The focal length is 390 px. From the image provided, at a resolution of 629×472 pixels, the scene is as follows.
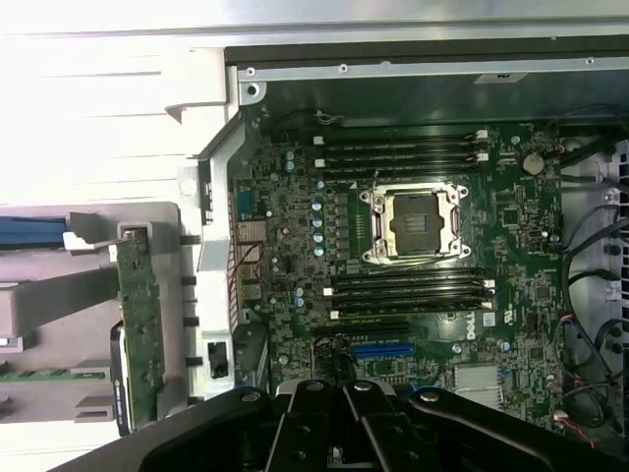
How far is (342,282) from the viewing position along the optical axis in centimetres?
35.9

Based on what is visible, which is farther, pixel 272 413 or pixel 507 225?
pixel 507 225

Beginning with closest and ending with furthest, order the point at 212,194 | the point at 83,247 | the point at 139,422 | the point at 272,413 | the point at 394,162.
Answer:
1. the point at 272,413
2. the point at 212,194
3. the point at 83,247
4. the point at 139,422
5. the point at 394,162

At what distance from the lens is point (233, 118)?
0.692 ft

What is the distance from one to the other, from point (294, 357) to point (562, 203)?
0.301m

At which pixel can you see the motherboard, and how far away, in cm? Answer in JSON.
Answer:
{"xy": [295, 226], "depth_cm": 35.8}

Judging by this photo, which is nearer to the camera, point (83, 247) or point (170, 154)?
point (83, 247)

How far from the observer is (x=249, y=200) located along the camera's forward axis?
351 mm

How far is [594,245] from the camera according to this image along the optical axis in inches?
14.97

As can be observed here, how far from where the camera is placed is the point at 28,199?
37.1cm

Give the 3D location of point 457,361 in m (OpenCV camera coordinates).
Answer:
(0.137, 0.115, 0.368)

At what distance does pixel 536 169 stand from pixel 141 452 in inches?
15.19

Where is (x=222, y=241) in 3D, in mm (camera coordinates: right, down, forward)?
(-52, 0, 222)

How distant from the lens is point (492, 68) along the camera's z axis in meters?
0.211

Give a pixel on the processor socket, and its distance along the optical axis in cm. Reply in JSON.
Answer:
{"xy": [413, 224], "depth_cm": 35.9}

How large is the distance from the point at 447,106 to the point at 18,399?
1.554ft

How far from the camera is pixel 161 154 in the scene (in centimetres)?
37.2

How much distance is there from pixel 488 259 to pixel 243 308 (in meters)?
0.233

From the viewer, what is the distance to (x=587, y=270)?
38.0cm

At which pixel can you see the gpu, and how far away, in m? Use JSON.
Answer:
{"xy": [140, 324], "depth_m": 0.314}
